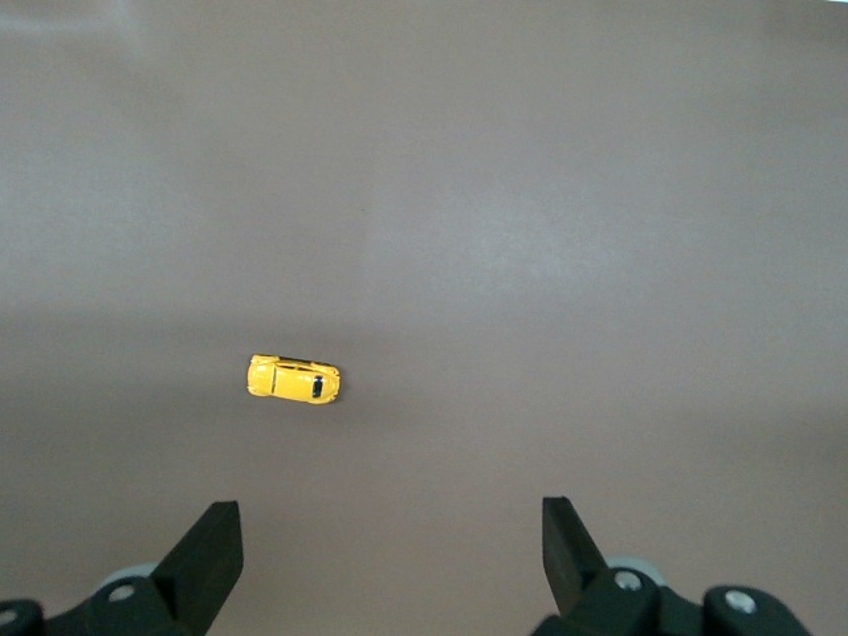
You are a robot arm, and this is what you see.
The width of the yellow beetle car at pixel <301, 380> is 0.045 m.
